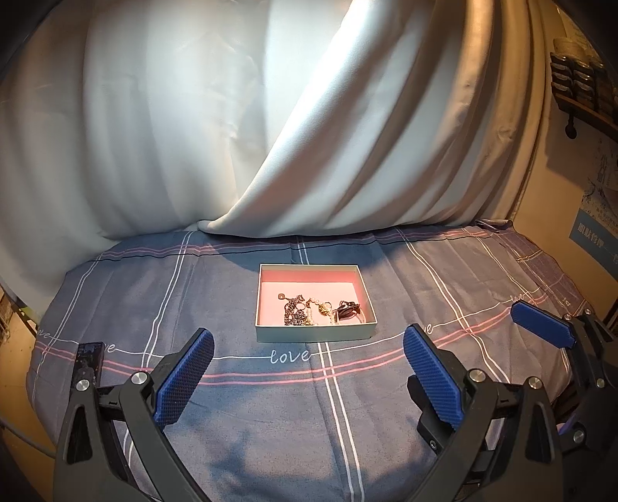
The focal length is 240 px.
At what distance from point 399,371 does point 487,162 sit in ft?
2.17

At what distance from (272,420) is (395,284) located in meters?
0.37

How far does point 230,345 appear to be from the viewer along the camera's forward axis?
1.175 feet

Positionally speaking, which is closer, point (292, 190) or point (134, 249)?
point (292, 190)

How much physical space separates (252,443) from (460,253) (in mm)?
694

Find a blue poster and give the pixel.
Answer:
(597, 236)

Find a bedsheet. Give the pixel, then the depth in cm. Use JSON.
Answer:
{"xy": [270, 425], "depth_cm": 25.7}

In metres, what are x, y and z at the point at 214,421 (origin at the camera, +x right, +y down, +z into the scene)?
(-0.128, 0.218, 0.248)

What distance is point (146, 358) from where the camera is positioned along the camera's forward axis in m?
0.31

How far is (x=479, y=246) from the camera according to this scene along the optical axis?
2.100 feet

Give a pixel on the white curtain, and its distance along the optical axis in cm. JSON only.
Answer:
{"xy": [270, 116], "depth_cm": 35.6}

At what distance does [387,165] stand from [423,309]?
31.2 centimetres

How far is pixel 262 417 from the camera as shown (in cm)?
26.5

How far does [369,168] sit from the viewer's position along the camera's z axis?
1.431 feet

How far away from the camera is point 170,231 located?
59.7 centimetres

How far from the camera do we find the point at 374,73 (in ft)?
0.86

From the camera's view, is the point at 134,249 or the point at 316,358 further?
the point at 134,249

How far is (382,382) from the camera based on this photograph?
32.1 centimetres

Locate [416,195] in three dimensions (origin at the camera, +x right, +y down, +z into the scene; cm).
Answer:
(27.8, -16.5, 55.2)

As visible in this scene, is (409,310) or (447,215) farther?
(447,215)
